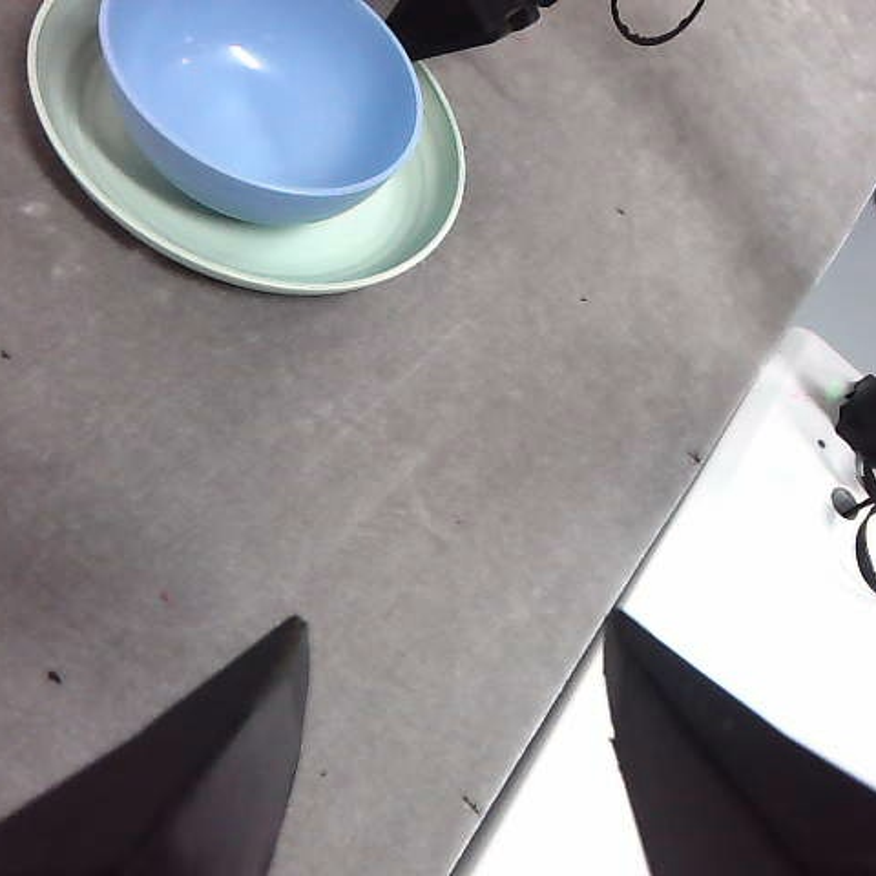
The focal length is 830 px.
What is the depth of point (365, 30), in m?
0.401
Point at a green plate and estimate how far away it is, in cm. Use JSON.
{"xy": [375, 241], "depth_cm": 40.8}
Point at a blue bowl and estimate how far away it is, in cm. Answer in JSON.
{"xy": [276, 108], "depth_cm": 41.1}
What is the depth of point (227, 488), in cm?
33.0
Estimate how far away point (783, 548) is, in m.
0.450
